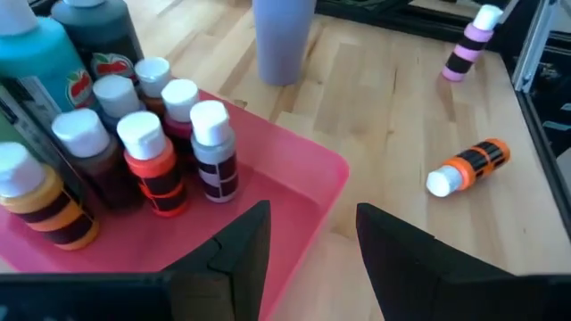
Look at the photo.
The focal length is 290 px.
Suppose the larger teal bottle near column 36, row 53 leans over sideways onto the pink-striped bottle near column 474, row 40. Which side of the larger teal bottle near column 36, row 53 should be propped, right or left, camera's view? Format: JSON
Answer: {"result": "right"}
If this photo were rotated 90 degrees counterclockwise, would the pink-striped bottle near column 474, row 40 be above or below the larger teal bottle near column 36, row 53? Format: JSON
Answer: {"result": "above"}
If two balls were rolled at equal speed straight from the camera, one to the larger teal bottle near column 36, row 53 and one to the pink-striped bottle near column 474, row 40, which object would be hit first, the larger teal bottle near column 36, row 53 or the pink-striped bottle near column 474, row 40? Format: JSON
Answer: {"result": "the larger teal bottle"}
